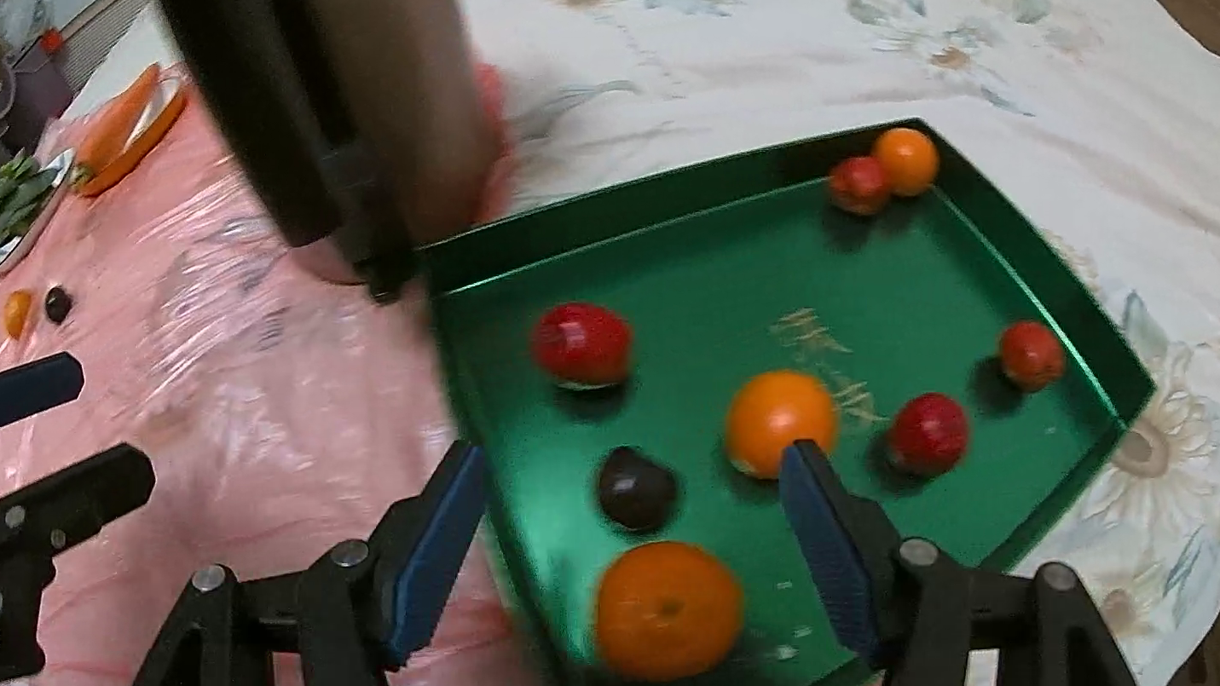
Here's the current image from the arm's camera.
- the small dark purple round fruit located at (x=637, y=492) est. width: 0.03 m
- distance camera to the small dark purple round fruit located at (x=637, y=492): 0.16 m
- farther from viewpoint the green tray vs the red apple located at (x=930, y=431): the green tray
